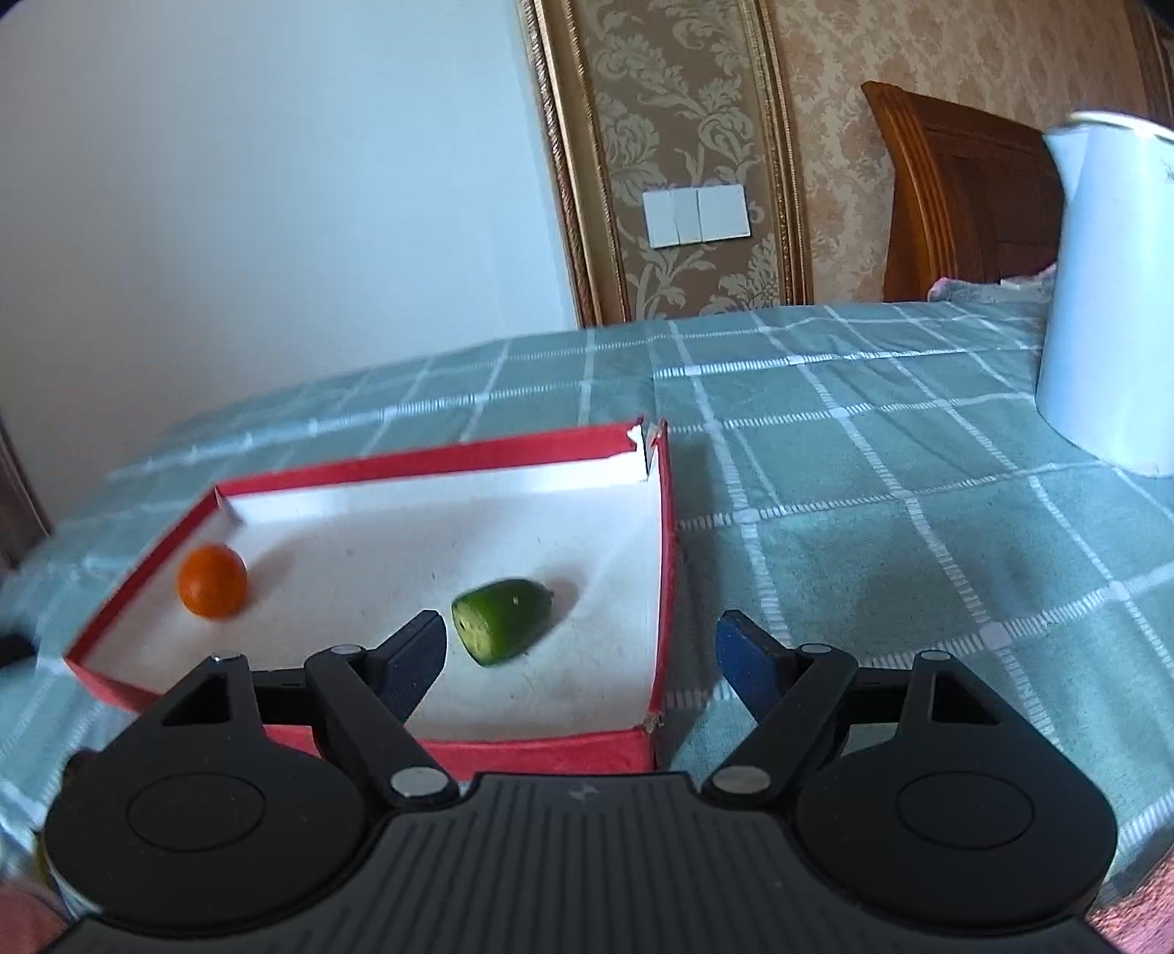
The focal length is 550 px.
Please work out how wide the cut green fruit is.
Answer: 4.0 centimeters
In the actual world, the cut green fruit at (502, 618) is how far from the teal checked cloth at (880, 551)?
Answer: 17.2 centimeters
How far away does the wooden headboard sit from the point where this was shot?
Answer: 76.7 centimeters
